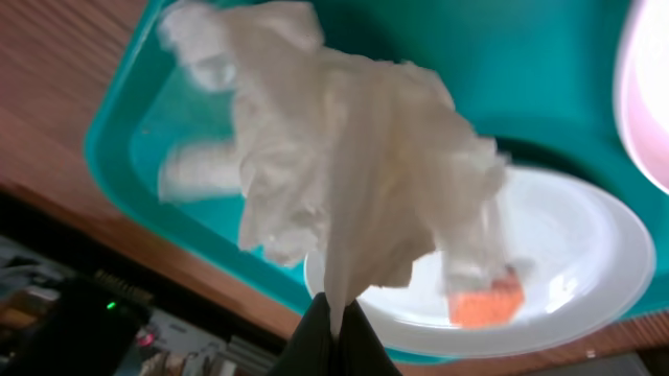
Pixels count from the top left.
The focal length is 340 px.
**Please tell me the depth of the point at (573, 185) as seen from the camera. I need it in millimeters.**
The point at (573, 185) sits about 151 millimeters away.

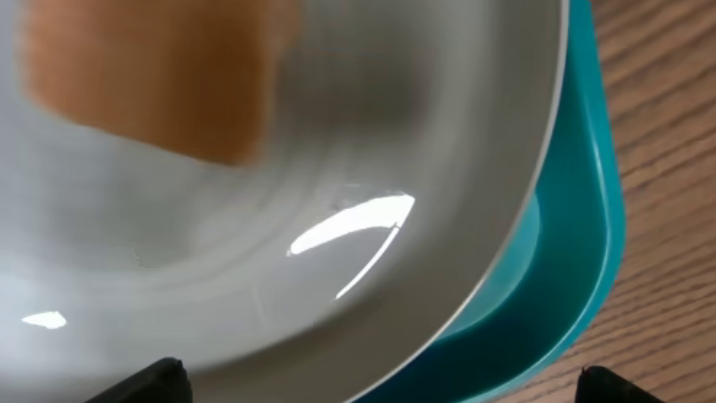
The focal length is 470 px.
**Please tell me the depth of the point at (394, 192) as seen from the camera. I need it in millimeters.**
The point at (394, 192) sits about 113 millimeters away.

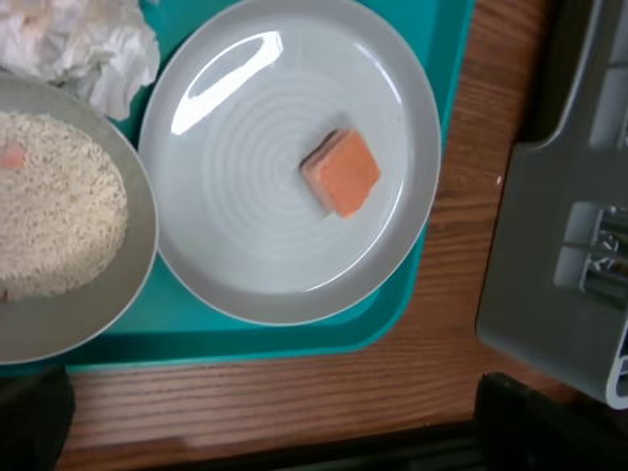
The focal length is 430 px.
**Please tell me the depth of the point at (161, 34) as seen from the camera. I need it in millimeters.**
The point at (161, 34) sits about 207 millimeters away.

